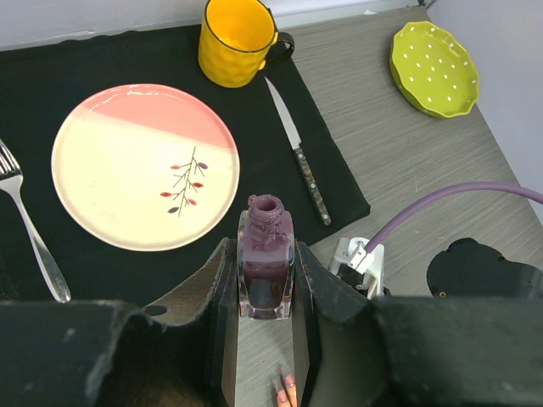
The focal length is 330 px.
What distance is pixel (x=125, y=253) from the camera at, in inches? 14.5 inches
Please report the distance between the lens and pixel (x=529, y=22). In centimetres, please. 56.5 centimetres
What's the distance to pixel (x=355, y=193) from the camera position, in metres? 0.486 metres
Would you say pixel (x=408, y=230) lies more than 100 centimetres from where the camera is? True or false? false
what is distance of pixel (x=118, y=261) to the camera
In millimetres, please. 363 millimetres
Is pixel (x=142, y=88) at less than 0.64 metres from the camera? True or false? true
